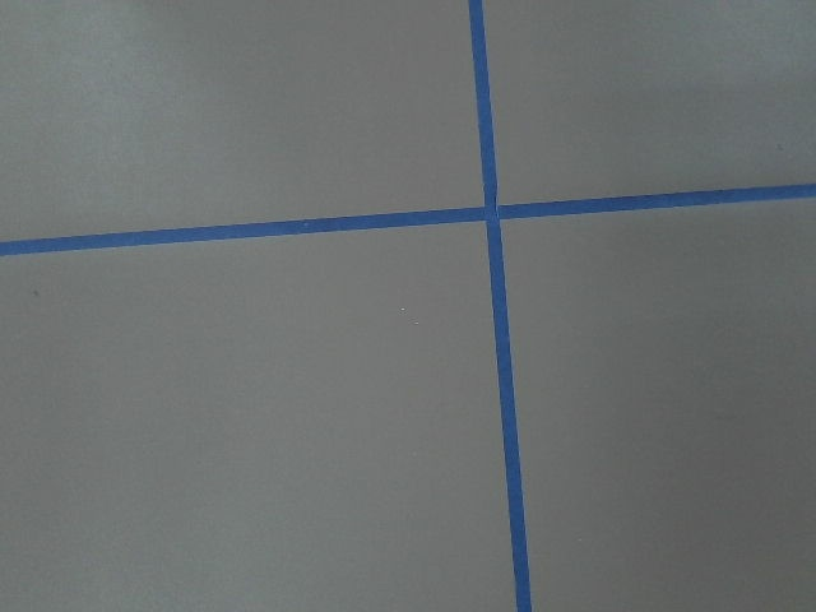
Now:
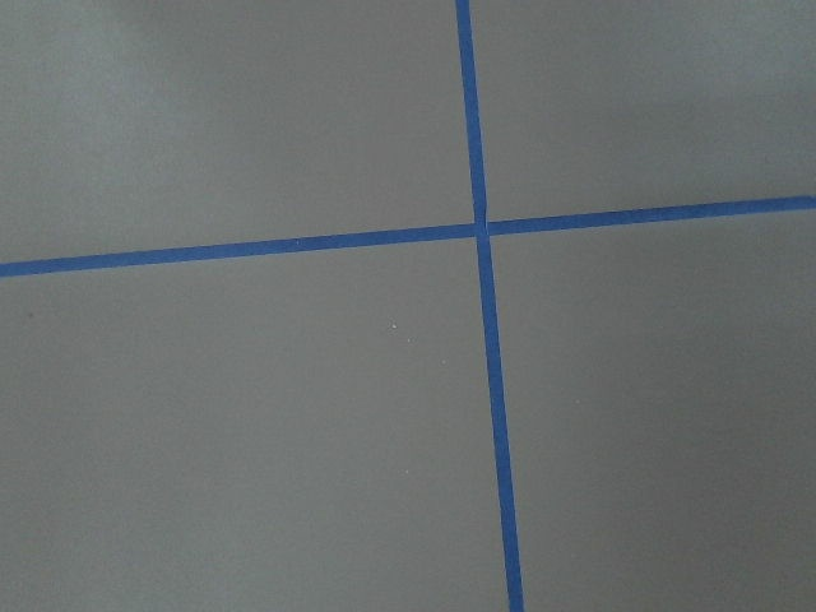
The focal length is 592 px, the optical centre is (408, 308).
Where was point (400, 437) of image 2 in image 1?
[408, 422]
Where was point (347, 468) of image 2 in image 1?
[353, 452]
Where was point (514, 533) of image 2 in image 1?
[522, 520]
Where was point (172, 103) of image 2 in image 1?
[181, 83]
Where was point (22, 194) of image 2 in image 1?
[27, 172]
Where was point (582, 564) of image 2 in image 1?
[590, 551]
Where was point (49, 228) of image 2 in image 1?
[54, 207]
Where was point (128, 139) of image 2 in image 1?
[135, 118]
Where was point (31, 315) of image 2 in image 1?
[35, 294]
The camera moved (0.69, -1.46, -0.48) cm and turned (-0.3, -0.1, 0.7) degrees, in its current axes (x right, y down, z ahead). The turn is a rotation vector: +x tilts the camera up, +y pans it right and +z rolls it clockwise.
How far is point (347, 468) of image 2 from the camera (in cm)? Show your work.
In image 1: (353, 452)
Lens distortion: small
With the camera's turn undone = (353, 452) rotated by (0.3, 0.1, -0.7) degrees = (356, 449)
Parallax in y = 449 - 468 = -19 px
Pixels from centre = 449 - 308 = 141 px
Depth = (focal length * move down - pixels from centre * move ahead) / parallax = (592 * (-1.46) - 141 * (-0.48)) / (-19) = (-864.32 - (-67.68)) / (-19) = -796.64 / (-19) = 41.9 cm
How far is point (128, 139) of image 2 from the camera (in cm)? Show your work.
In image 1: (135, 118)
Lens distortion: small
With the camera's turn undone = (135, 118) rotated by (0.3, 0.1, -0.7) degrees = (133, 118)
Parallax in y = 118 - 139 = -21 px
Pixels from centre = 118 - 308 = -190 px
Depth = (focal length * move down - pixels from centre * move ahead) / parallax = (592 * (-1.46) - (-190) * (-0.48)) / (-21) = (-864.32 - 91.2) / (-21) = -955.52 / (-21) = 45.5 cm
